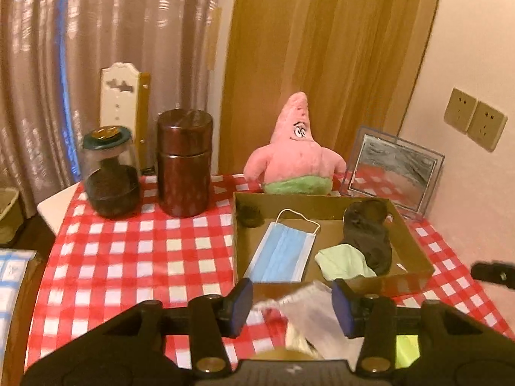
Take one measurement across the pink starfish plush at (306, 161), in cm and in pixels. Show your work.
Real size: about 16.7 cm
Endpoints: (271, 137), (333, 179)
Size in pixels = sqrt((333 - 271)^2 + (179 - 137)^2) = 75 px
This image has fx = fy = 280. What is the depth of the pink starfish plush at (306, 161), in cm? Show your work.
Depth = focal length * real size / size in pixels = 280 * 16.7 / 75 = 62.3 cm
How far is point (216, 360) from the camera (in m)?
0.06
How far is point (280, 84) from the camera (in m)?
0.59
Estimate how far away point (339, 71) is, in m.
0.61
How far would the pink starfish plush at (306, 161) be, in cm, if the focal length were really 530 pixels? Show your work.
Depth = focal length * real size / size in pixels = 530 * 16.7 / 75 = 118.0 cm
